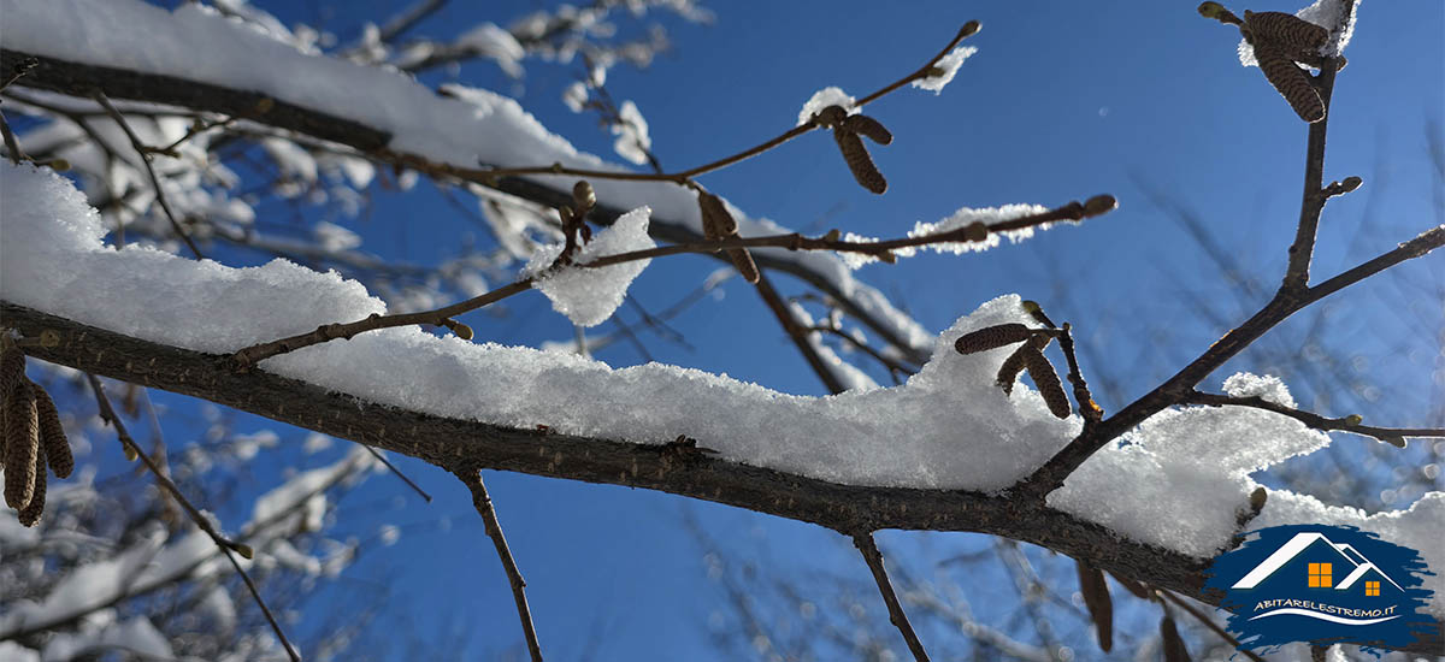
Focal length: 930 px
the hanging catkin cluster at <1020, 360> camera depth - 23.3 centimetres
